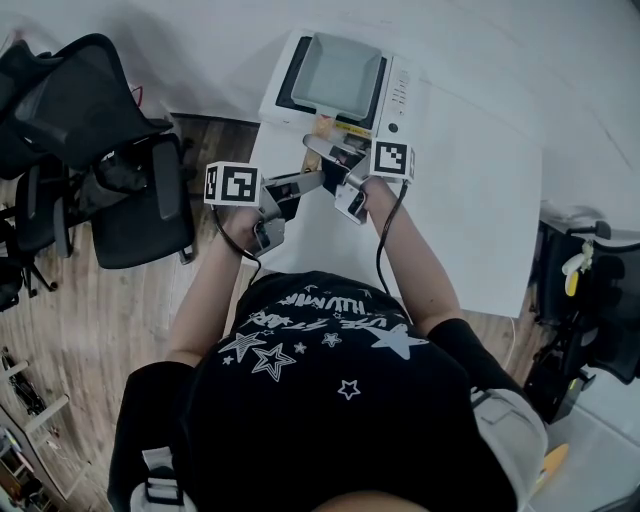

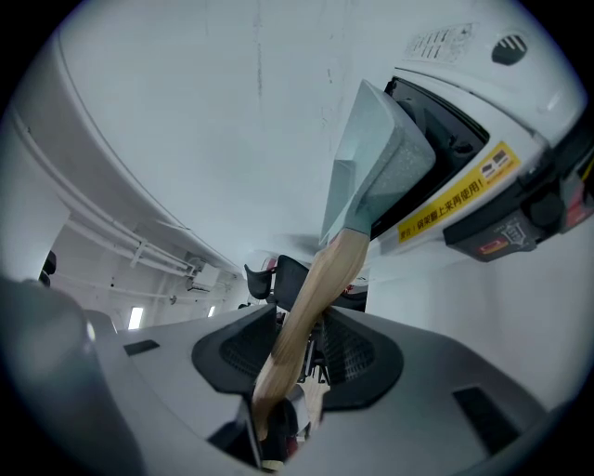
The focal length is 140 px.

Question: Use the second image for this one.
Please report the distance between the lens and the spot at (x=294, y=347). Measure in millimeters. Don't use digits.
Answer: eighty-seven millimetres

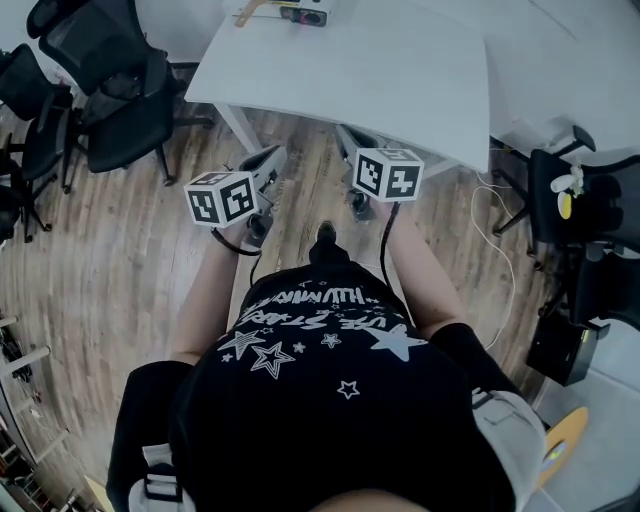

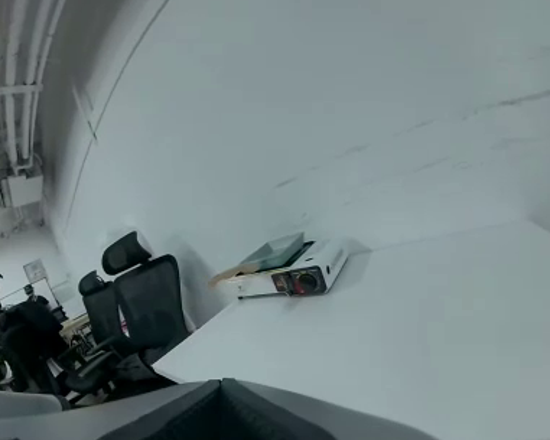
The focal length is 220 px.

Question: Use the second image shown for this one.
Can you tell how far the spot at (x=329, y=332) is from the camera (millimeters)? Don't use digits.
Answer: eighty-five millimetres

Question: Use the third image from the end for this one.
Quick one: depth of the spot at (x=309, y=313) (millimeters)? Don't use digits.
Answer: ninety-two millimetres

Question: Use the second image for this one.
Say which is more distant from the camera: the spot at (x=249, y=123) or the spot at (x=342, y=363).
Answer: the spot at (x=249, y=123)

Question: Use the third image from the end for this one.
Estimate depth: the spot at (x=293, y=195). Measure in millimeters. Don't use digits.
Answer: four hundred ninety-nine millimetres

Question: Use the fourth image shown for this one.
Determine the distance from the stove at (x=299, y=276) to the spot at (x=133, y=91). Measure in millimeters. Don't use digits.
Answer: one thousand three hundred forty-seven millimetres

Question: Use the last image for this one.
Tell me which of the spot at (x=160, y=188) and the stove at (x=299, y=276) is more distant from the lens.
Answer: the spot at (x=160, y=188)

